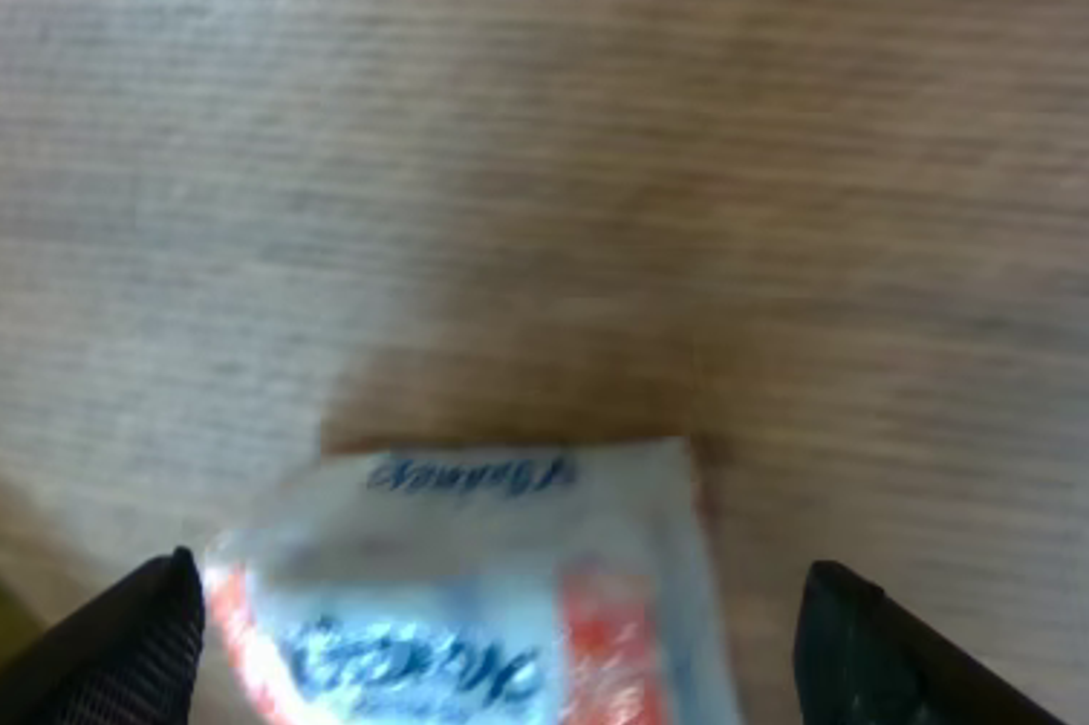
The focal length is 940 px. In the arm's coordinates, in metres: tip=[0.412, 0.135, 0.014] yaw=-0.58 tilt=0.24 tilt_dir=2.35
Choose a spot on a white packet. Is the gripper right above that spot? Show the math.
White packet: at (463, 593)
Going straight down, the gripper lands at: (495, 603)
Offset right in the picture ≈ -0.003 m
Offset up in the picture ≈ 0.001 m
Picture right, in the arm's axes = (cos(yaw), sin(yaw)) = (cos(-0.58), sin(-0.58)) = (0.836, -0.548)
Picture up, in the arm's axes = (-sin(yaw), cos(yaw)) = (0.548, 0.836)
Move = offset right * picture right + offset up * picture up = -0.003 * (0.836, -0.548) + 0.001 * (0.548, 0.836) = (-0.002, 0.002) m
New position = tip + move = (0.412, 0.135) + (-0.002, 0.002) = (0.410, 0.137) m
Distance to move = sqrt((-0.002)^2 + 0.002^2) = 0.003 m
Lined up (within 0.02 m)? 0.003 < 0.02, so yes
